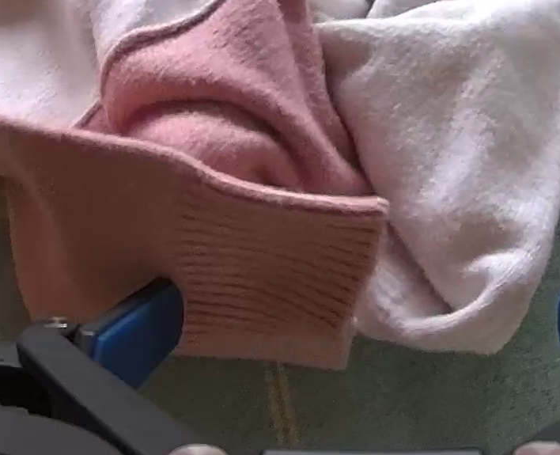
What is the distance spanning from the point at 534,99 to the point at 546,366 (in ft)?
0.311

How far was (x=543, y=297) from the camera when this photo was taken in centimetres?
19.4

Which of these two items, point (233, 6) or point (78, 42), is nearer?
point (233, 6)

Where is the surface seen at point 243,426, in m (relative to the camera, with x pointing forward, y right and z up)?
(0.183, -0.013, -0.064)

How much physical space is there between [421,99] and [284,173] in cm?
5.7

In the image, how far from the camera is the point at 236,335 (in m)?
0.159

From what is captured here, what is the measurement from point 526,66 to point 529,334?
0.317 ft

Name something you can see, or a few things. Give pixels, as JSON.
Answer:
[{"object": "ribbed hem", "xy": [282, 271]}]

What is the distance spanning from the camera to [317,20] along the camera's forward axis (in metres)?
0.223

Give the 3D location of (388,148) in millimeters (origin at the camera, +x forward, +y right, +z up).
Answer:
(189, 35, 26)

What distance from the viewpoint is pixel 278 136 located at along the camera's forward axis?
17.3cm

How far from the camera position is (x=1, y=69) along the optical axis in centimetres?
30.0

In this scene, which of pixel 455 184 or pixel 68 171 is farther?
pixel 455 184

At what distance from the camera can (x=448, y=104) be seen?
18.8 centimetres

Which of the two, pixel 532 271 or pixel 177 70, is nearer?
pixel 532 271

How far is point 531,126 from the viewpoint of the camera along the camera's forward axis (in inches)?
7.33

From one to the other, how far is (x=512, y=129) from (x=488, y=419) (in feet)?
0.317

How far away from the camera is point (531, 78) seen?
0.642 feet
